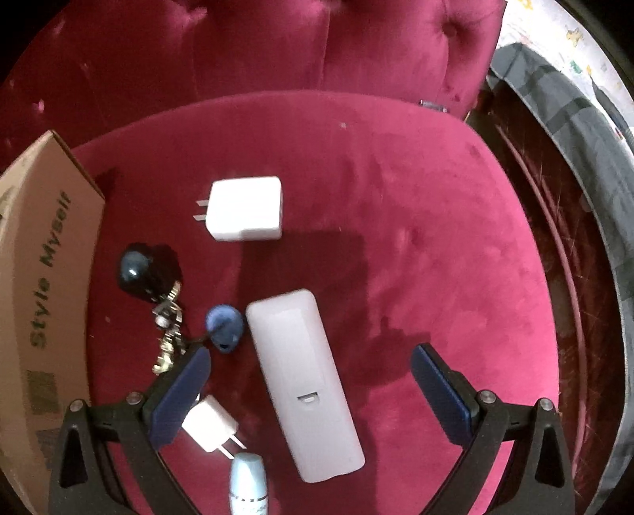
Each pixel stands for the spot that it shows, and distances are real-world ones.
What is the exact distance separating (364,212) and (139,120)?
1.192ft

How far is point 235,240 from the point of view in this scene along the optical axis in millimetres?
176

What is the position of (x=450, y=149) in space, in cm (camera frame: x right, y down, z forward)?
(16.7, -15.2, 23.4)

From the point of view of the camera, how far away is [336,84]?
267 millimetres

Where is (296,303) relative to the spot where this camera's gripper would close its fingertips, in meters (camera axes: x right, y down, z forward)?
(-0.012, -0.018, 0.025)

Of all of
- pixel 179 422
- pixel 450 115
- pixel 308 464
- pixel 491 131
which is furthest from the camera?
pixel 491 131

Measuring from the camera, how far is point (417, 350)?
10.0cm

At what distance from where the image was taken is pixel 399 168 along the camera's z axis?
21.1 centimetres

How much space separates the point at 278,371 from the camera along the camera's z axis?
14.1 centimetres

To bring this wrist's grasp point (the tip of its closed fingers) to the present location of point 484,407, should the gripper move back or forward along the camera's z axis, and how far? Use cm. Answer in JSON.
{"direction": "back", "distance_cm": 7.2}

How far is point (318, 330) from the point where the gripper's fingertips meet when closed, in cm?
2.2

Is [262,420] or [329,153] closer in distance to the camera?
[262,420]

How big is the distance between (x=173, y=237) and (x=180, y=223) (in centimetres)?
1.4

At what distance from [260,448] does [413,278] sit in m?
0.170

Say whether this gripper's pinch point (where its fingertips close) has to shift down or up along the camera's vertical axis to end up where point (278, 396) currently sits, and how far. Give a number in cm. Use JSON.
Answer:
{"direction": "down", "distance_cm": 4.0}

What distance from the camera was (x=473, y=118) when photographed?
0.469 meters

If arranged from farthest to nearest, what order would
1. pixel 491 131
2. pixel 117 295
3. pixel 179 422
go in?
pixel 491 131 > pixel 117 295 > pixel 179 422

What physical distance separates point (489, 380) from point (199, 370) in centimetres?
22.0

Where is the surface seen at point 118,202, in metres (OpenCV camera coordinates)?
(-0.201, -0.074, 0.185)

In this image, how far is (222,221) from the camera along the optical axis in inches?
6.16

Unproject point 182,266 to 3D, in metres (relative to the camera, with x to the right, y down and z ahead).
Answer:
(-0.099, -0.006, 0.169)

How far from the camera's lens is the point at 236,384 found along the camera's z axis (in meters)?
0.149

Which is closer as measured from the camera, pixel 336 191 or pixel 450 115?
pixel 336 191

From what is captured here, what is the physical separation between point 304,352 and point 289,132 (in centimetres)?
20.9

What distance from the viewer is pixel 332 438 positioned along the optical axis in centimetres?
13.2

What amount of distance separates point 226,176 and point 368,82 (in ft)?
0.827
